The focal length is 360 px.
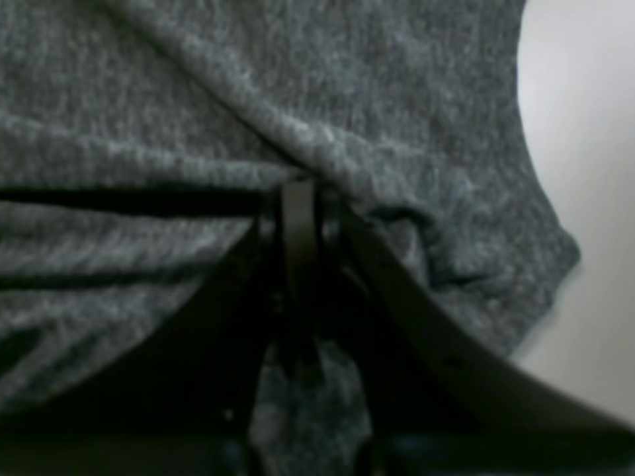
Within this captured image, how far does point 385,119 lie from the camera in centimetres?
12.2

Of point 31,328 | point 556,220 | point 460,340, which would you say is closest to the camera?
point 460,340

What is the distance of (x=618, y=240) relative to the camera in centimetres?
13.7

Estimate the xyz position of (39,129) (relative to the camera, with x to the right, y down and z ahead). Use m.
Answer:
(-0.077, -0.030, 0.098)

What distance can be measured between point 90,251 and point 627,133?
7.73 inches

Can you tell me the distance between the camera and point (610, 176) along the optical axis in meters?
0.140

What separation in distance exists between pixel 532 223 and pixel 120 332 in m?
0.136

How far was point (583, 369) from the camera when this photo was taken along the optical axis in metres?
0.128

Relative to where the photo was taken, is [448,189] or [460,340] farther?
[448,189]

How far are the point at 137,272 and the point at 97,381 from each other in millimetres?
53

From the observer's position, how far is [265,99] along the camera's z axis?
0.110 m

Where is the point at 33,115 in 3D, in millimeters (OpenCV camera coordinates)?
(-80, -35, 100)

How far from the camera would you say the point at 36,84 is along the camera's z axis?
101 millimetres

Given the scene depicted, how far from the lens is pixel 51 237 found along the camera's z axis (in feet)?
0.324

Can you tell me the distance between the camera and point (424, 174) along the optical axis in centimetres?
12.0

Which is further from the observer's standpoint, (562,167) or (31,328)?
(562,167)

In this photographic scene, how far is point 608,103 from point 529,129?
0.135 ft

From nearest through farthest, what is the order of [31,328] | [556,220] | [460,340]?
[460,340] < [31,328] < [556,220]

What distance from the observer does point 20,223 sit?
9.7cm

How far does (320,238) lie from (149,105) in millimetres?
65

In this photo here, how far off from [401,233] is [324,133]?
39 millimetres

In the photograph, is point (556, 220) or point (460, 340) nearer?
point (460, 340)

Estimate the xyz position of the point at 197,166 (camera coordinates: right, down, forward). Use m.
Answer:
(-0.035, -0.021, 0.105)
